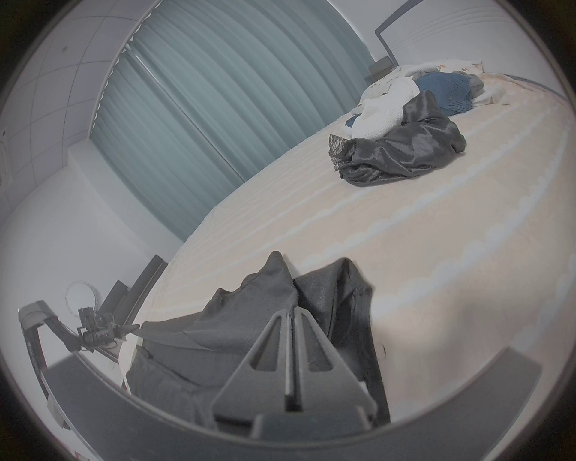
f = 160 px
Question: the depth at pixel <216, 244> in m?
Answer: Approx. 0.478 m.

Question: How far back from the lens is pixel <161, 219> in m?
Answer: Approx. 1.952 m.

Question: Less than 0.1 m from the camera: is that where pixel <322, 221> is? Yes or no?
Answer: No.

